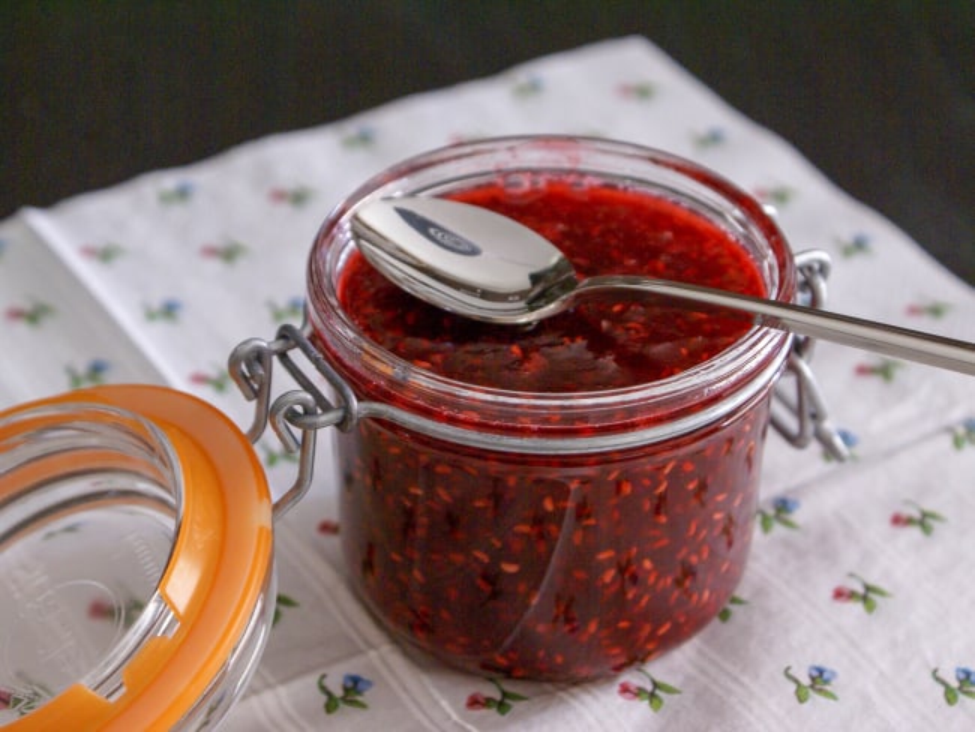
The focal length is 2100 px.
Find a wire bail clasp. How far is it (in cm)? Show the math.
Location: (807, 392)
Endpoints: (806, 446), (809, 249)
Size in the image = √((809 - 806)² + (446 - 249)²) = 197 px
Actual size ≈ 4.1 cm
Distance from the camera = focal length × actual size / size in the image = 2100 × 4.1 / 197 = 43.7 cm
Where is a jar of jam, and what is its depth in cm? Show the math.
Location: (546, 416)
Endpoints: (461, 663), (636, 146)
Size in the image = √((636 - 461)² + (663 - 146)²) = 546 px
Actual size ≈ 10.2 cm
Distance from the camera = focal length × actual size / size in the image = 2100 × 10.2 / 546 = 39.2 cm
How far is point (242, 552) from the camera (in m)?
0.374
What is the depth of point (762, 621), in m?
0.430
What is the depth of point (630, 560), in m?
0.389
